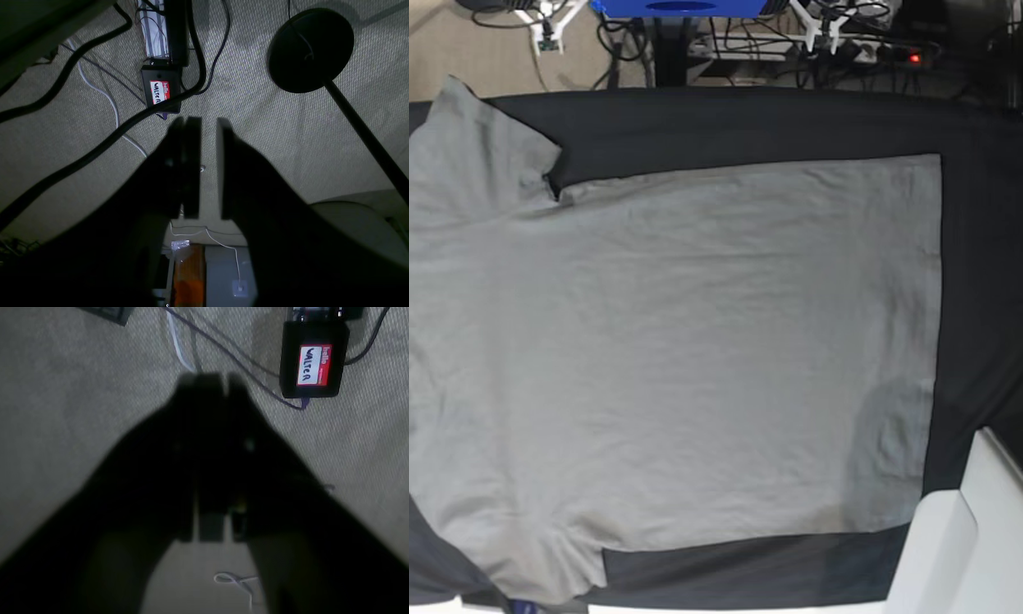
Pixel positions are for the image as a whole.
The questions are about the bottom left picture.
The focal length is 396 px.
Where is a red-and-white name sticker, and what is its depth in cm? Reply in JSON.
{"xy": [314, 365], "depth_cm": 54.1}
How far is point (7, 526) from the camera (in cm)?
87.1
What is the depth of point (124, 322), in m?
0.594
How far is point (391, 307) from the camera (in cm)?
60.2
